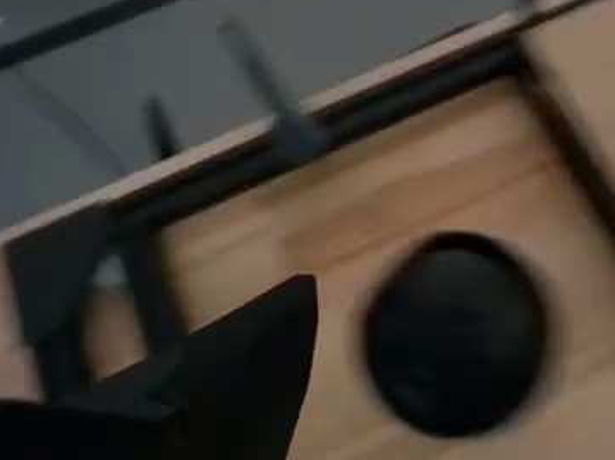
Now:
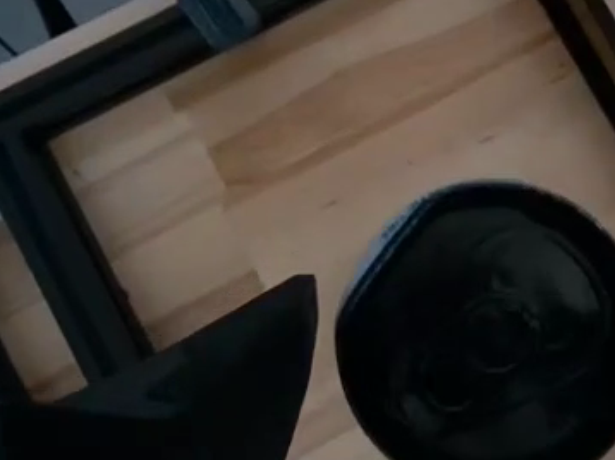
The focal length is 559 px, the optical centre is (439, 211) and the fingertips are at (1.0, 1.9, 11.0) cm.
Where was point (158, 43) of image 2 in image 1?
[251, 160]
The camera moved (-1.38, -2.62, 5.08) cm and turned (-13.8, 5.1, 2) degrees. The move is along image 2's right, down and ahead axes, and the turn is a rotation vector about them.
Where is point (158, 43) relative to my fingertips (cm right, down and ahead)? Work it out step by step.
Match in image 1: (251, 160)
Lens distortion: small
Without the rotation = (251, 160) rotated by (13.8, -5.1, -2) degrees = (177, 22)
Parallax in y = 22 − 43 = -21 px
Pixels from centre = 22 − 211 = -189 px
Depth = (focal length × move down − pixels from centre × move ahead) / parallax = (559 × (-2.62) − (-189) × 5.08) / (-21) = (-1464.58 − (-960.12)) / (-21) = -504.46 / (-21) = 24.0 cm
Right of the camera = (x − centre x) × depth / focal length = (158 − 439) × 24.0 / 559 = -12.1 cm
Down from the camera = (y − centre y) × depth / focal length = (43 − 211) × 24.0 / 559 = -7.2 cm
From the fingertips = (right, down, depth) − fingertips = (-12.1, -7.2, 24.0) − (1.0, 1.9, 11.0) = (-13.1, -9.1, 13.0) cm
Between the fingers? no
